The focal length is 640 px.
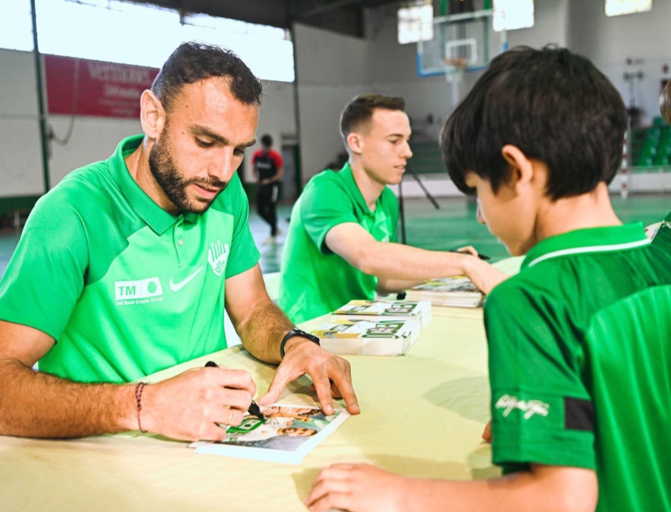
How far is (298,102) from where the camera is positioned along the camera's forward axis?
61.0ft

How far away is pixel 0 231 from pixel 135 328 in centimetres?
1170

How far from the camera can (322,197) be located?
2.46m

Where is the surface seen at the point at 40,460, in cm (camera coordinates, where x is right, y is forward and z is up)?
(-47, 102, -33)

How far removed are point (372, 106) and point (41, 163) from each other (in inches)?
459

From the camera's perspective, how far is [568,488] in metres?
0.67

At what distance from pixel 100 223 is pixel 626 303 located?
3.59 feet

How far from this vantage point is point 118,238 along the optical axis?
144cm

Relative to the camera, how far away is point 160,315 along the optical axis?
5.04 ft

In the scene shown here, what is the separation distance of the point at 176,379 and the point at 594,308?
679 millimetres

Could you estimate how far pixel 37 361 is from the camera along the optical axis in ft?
4.13

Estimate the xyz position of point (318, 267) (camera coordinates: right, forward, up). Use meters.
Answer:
(-0.07, 2.61, -0.05)

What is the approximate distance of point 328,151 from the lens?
19922 mm

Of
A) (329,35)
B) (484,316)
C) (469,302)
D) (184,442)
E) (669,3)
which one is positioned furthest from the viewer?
(329,35)

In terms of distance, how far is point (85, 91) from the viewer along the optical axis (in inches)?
519

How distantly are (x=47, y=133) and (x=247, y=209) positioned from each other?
1244 centimetres

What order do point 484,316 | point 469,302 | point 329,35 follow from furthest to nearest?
point 329,35
point 469,302
point 484,316

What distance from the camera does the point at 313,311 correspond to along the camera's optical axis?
8.49 ft

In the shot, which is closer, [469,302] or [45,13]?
[469,302]

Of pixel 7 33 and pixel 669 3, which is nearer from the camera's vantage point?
pixel 7 33

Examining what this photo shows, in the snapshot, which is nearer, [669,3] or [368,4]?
[669,3]

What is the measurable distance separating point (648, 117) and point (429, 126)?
6198mm

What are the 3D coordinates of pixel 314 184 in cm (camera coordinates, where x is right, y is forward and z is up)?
(-8, 257, 29)
